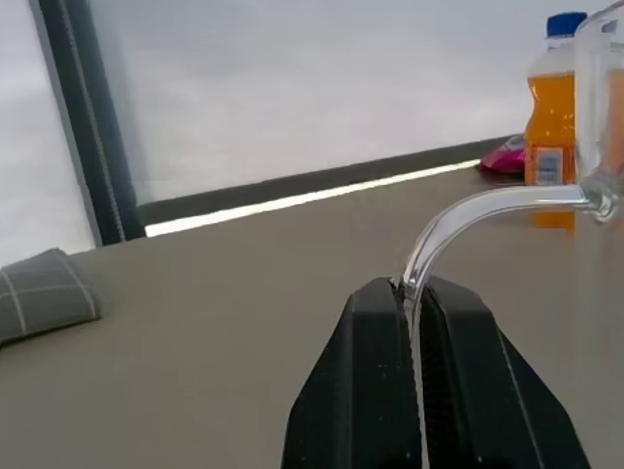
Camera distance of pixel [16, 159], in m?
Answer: Its depth is about 0.638 m.
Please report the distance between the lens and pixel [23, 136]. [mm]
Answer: It's roughly 638 mm from the lens.
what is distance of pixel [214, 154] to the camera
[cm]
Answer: Looks like 71.2 cm.
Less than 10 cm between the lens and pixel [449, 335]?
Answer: Yep
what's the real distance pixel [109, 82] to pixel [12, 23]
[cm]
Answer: ~11.0 cm
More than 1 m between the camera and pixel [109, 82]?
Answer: Nope
